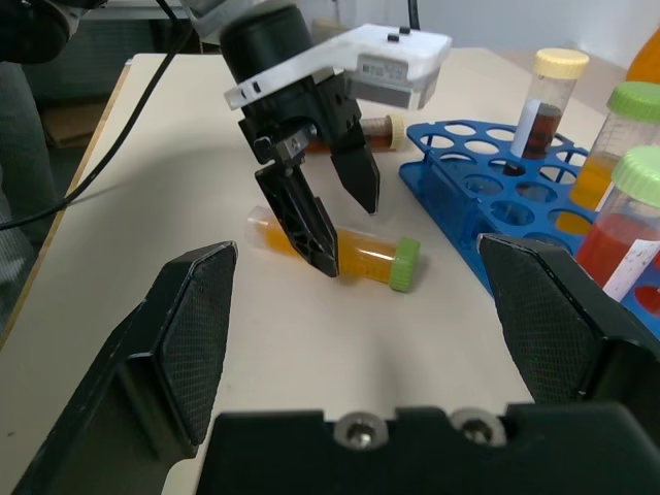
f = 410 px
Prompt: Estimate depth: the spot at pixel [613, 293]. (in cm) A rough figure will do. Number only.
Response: 18

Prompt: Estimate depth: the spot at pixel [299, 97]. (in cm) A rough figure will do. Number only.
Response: 20

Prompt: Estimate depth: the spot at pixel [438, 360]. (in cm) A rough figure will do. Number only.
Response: 22

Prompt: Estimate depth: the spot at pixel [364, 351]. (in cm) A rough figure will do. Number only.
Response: 22

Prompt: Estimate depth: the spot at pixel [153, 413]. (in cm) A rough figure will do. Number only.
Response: 6

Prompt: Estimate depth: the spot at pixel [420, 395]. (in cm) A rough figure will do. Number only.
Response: 20

